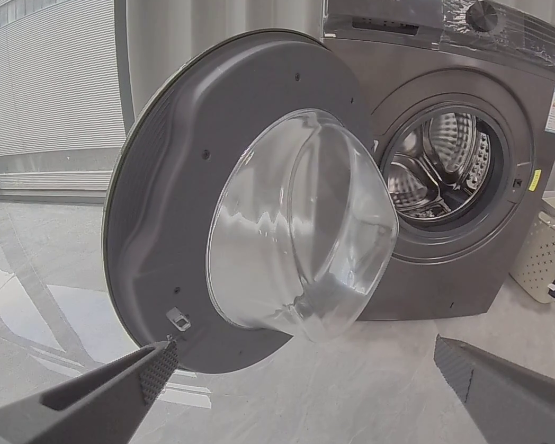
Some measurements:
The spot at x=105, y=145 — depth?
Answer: approx. 127.8 cm
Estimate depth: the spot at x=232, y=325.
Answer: approx. 31.7 cm
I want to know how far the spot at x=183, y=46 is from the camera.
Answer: approx. 87.5 cm
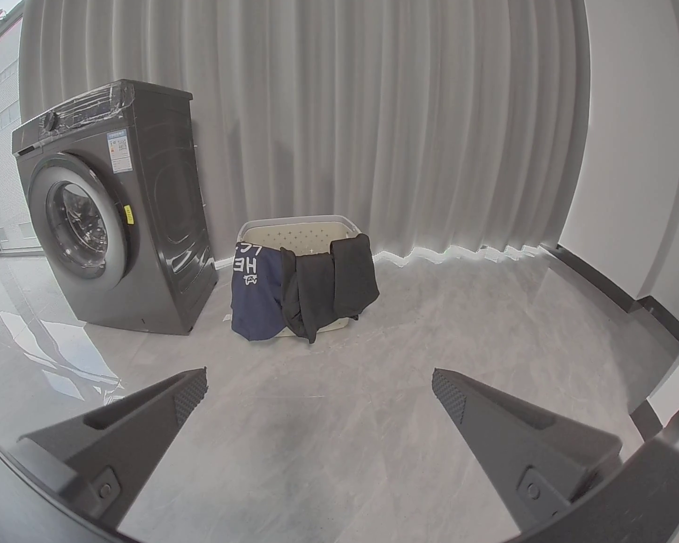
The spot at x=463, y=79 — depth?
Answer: approx. 88.9 cm
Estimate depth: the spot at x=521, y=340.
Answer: approx. 84.1 cm
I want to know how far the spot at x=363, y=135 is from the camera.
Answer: approx. 101.3 cm
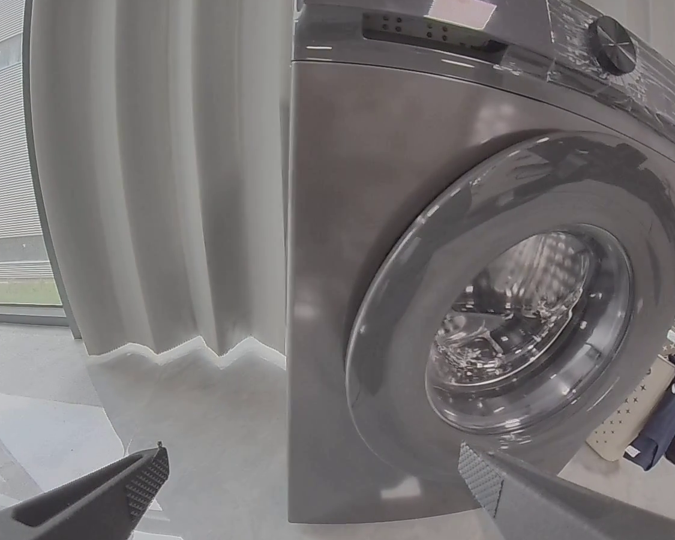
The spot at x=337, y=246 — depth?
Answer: approx. 27.6 cm
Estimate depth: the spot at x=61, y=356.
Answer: approx. 82.2 cm
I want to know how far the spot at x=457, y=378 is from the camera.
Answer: approx. 45.6 cm
